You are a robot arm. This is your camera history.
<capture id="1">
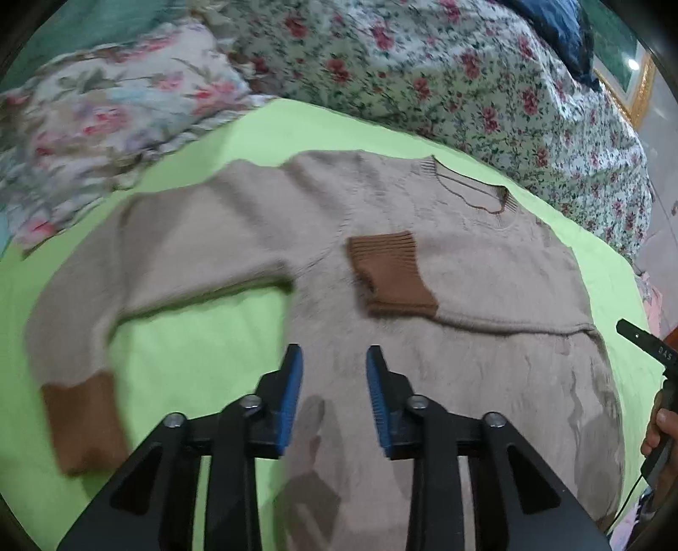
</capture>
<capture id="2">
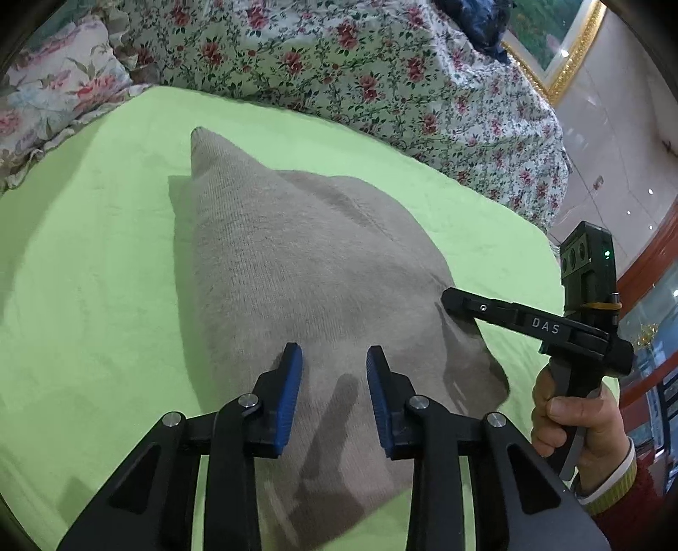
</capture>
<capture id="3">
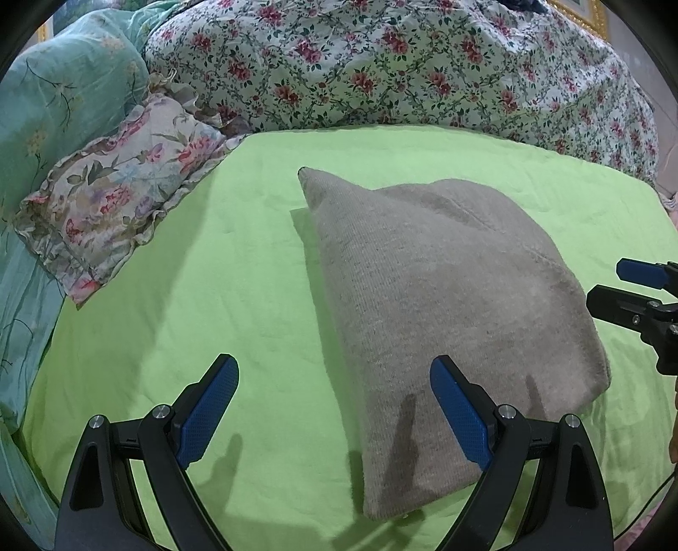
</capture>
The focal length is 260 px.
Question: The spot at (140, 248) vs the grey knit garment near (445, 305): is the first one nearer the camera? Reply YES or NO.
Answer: NO

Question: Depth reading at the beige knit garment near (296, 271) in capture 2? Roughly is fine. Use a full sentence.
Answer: Along the camera's viewing axis, the beige knit garment near (296, 271) in capture 2 is 14 cm out.

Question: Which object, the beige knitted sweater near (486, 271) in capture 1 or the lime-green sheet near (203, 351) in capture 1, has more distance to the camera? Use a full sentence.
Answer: Comparing the lime-green sheet near (203, 351) in capture 1 and the beige knitted sweater near (486, 271) in capture 1, the more distant object is the beige knitted sweater.

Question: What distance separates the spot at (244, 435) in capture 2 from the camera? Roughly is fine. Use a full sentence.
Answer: From where the picture was taken, the spot at (244, 435) in capture 2 is about 6 cm away.

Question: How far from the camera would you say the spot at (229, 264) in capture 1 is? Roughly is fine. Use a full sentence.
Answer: The range from the camera to the spot at (229, 264) in capture 1 is 19 cm.

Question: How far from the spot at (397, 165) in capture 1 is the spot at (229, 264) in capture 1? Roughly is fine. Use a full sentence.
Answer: distance from the spot at (229, 264) in capture 1 to the spot at (397, 165) in capture 1 is roughly 25 cm

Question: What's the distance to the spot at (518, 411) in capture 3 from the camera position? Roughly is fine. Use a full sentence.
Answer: Along the camera's viewing axis, the spot at (518, 411) in capture 3 is 6 cm out.

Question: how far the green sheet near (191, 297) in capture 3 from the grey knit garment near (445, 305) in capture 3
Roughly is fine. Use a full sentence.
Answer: The straight-line distance between the green sheet near (191, 297) in capture 3 and the grey knit garment near (445, 305) in capture 3 is 26 cm.

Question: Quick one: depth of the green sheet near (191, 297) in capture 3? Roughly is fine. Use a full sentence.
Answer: From the lens, the green sheet near (191, 297) in capture 3 is about 26 cm away.

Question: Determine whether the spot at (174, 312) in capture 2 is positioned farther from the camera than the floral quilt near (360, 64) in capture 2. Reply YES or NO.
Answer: NO

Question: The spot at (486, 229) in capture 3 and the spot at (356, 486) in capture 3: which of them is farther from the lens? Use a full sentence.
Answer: Comparing the spot at (356, 486) in capture 3 and the spot at (486, 229) in capture 3, the more distant object is the spot at (486, 229) in capture 3.

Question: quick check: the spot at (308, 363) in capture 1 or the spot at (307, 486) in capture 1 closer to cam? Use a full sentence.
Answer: Of the spot at (308, 363) in capture 1 and the spot at (307, 486) in capture 1, the lower depth value goes to the spot at (307, 486) in capture 1.

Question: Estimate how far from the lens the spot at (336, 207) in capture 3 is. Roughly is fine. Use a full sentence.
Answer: Relative to the camera, the spot at (336, 207) in capture 3 sits at a depth of 23 cm.

